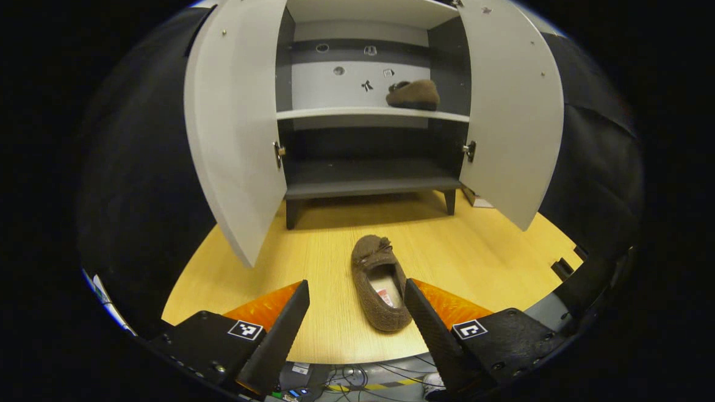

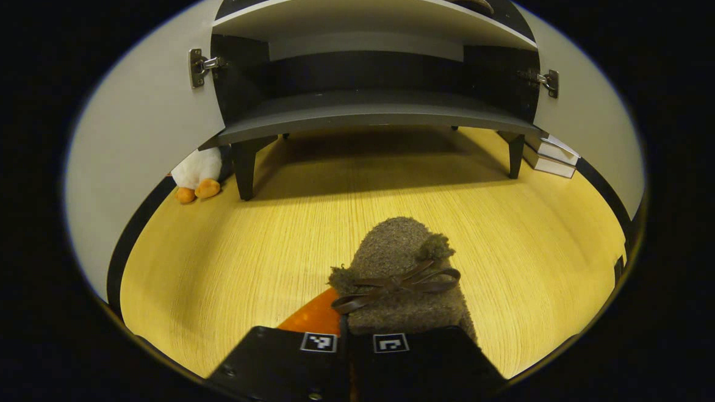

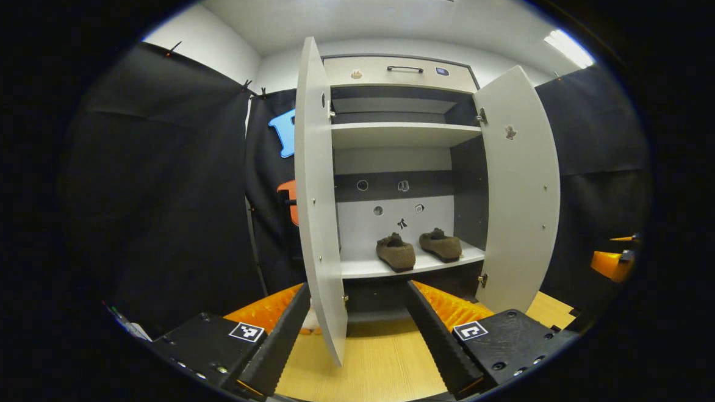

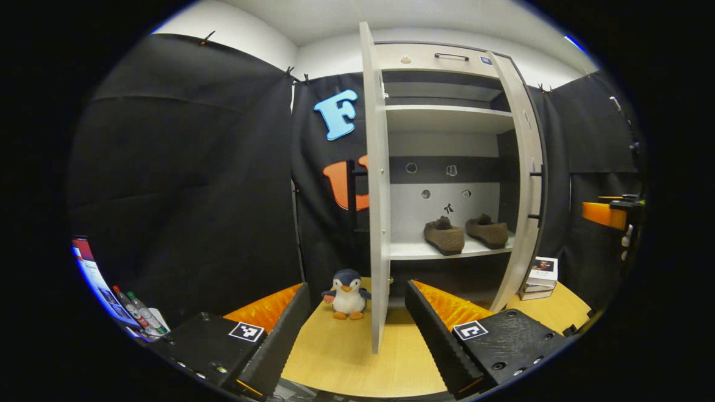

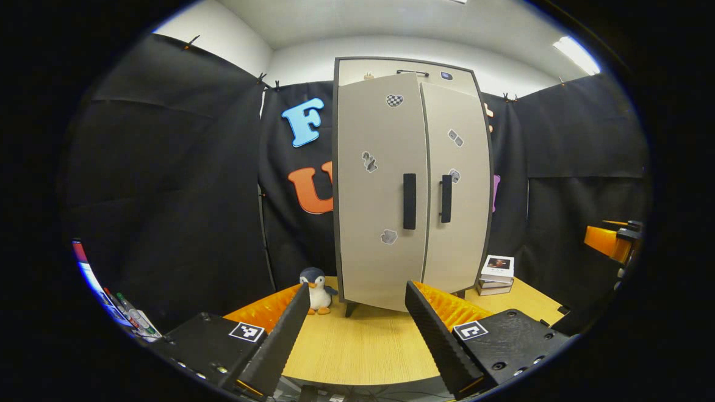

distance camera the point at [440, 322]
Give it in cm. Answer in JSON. {"estimate_cm": 7.9}
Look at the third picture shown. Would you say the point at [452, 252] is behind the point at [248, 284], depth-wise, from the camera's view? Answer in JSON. {"estimate": false}
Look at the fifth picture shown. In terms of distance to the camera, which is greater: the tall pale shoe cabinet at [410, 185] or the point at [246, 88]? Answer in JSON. {"estimate": "point at [246, 88]"}
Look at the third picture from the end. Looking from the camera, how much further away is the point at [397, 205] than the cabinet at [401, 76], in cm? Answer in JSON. {"estimate_cm": 29.2}
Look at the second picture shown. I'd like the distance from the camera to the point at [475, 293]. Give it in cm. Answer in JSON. {"estimate_cm": 14.8}
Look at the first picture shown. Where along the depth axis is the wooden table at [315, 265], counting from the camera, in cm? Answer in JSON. {"estimate_cm": 38.2}
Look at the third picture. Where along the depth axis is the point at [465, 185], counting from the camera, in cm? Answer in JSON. {"estimate_cm": 62.6}
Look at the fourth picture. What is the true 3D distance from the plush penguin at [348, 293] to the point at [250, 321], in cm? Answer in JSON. {"estimate_cm": 61.9}
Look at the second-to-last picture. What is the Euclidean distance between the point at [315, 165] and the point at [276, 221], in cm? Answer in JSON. {"estimate_cm": 38.7}
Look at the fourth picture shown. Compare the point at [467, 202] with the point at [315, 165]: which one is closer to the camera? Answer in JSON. {"estimate": "point at [467, 202]"}
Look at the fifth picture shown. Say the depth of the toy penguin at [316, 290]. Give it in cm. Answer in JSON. {"estimate_cm": 66.9}
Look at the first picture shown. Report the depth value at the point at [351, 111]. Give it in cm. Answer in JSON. {"estimate_cm": 32.0}
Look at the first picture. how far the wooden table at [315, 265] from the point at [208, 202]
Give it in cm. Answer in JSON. {"estimate_cm": 27.6}
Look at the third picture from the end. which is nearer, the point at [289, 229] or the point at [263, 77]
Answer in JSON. {"estimate": "point at [289, 229]"}
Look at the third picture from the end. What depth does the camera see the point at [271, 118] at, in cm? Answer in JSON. {"estimate_cm": 93.6}
